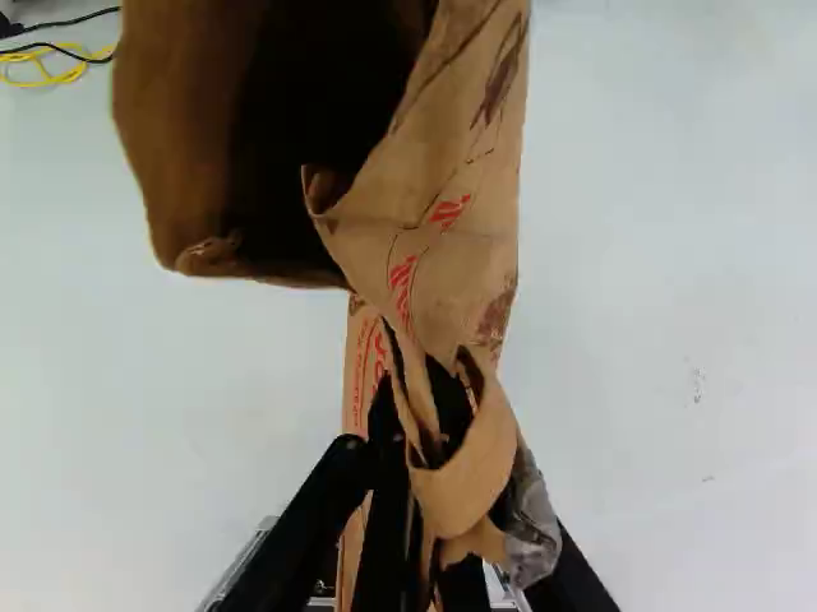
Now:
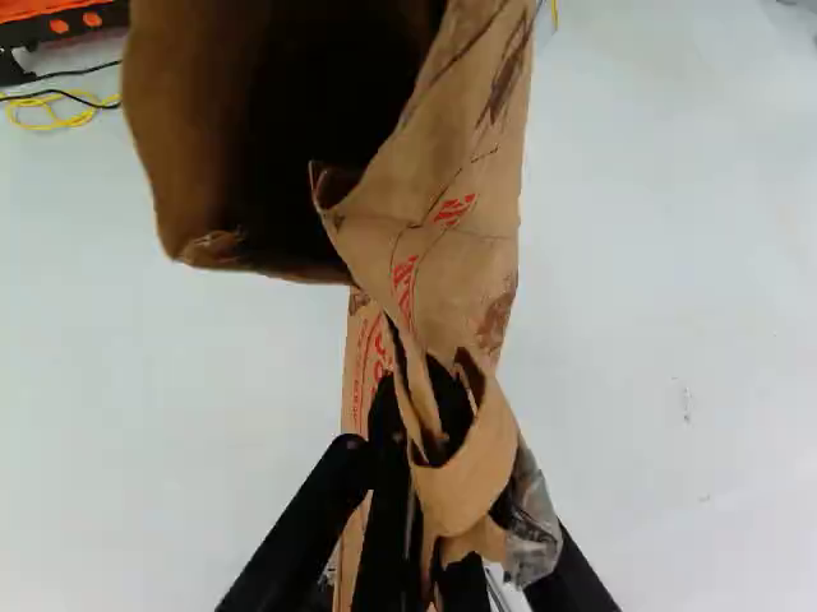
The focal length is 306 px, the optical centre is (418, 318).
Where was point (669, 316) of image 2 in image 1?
[687, 296]
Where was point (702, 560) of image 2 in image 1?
[697, 536]
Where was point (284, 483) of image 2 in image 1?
[290, 452]
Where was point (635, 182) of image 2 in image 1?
[663, 149]
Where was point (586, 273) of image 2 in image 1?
[603, 248]
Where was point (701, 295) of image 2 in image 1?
[723, 274]
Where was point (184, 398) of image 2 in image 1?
[190, 368]
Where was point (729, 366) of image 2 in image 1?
[744, 349]
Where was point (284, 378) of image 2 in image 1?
[288, 350]
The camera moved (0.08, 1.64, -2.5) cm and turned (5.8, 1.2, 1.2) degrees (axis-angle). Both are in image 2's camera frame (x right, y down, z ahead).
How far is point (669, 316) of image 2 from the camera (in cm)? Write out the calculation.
Match in image 1: (687, 296)
Lens distortion: small
Corrected for the turn = (687, 296) rotated by (-5.8, -1.2, -1.2) degrees = (675, 322)
Shift in x = 675 − 669 = 6 px, too small to triangulate
Depth by eye ≈ 102.5 cm
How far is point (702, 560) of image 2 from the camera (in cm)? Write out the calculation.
Match in image 1: (697, 536)
Lens distortion: too large to triangulate
Depth by eye ≈ 85.7 cm
